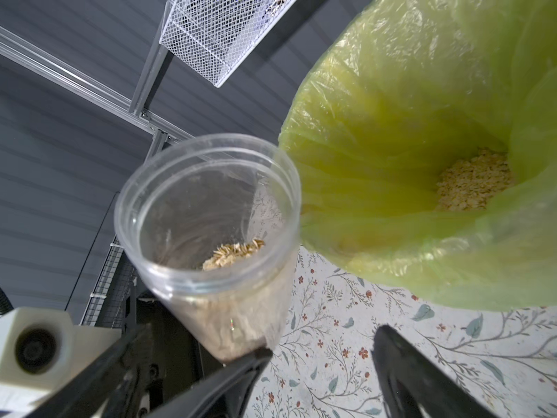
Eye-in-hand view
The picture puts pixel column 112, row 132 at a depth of 64.9 centimetres.
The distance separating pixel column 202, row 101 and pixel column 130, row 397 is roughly 64.8 centimetres.
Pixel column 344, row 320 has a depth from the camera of 46.7 centimetres.
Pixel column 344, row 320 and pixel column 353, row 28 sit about 44.2 centimetres from each other.
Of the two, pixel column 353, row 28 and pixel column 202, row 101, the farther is pixel column 202, row 101.
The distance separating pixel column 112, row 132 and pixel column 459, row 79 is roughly 78.2 centimetres.
